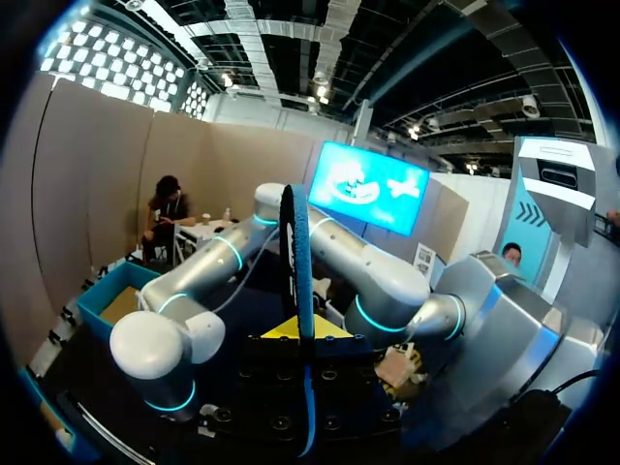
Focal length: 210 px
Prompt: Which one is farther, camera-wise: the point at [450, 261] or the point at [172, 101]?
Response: point at [172, 101]

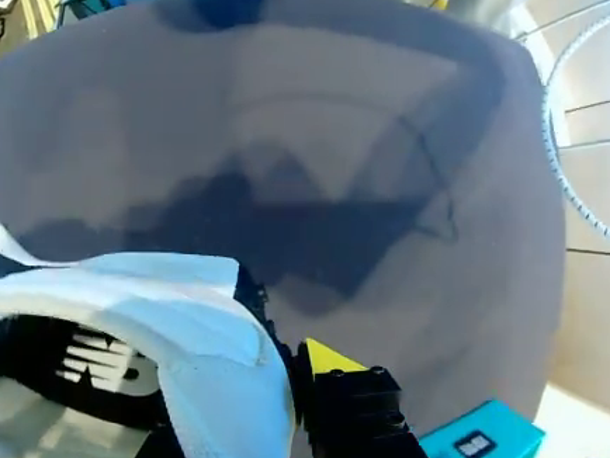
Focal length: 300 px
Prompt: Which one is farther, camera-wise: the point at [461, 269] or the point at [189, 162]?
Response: point at [461, 269]

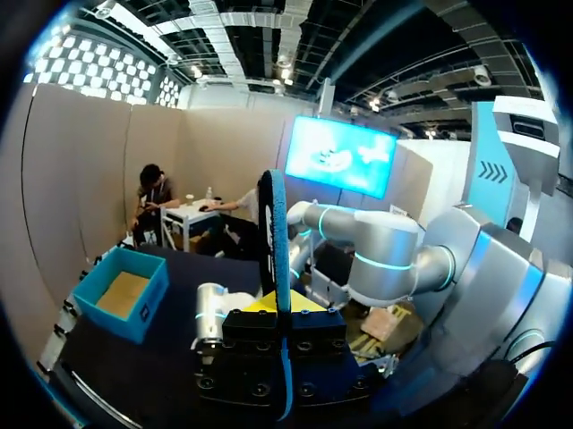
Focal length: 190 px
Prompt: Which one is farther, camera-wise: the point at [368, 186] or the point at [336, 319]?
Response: point at [368, 186]

